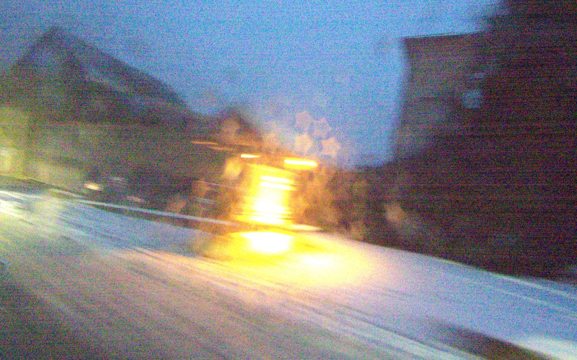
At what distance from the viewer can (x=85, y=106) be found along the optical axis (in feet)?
54.2

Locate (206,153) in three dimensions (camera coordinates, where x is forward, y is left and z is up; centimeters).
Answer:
(1306, 368, 147)

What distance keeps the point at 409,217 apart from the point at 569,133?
14.0 feet

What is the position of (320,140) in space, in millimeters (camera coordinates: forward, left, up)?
(6446, -670, 990)

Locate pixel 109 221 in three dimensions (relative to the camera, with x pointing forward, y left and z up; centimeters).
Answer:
(736, 448, -80)

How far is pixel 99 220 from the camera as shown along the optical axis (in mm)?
7067

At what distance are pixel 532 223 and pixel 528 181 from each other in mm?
1003

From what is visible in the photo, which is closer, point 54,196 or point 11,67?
point 54,196

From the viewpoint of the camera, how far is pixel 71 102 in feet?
56.0

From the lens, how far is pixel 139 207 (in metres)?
11.1

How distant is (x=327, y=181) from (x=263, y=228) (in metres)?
4.24

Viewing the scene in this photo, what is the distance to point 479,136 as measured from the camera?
943 cm

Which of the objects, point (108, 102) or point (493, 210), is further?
point (108, 102)

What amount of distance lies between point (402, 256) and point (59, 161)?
66.7 feet

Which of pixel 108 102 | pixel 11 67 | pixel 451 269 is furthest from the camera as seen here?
pixel 11 67

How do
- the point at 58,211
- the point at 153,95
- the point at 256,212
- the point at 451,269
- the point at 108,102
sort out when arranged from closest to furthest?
the point at 256,212 → the point at 451,269 → the point at 58,211 → the point at 153,95 → the point at 108,102

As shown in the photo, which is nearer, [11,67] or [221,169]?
[221,169]

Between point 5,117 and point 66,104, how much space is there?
6452 mm

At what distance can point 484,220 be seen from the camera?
6.96m

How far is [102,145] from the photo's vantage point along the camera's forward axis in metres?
15.9

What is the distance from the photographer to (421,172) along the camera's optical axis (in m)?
8.62

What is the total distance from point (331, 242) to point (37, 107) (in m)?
20.7

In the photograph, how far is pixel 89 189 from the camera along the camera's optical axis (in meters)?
12.2
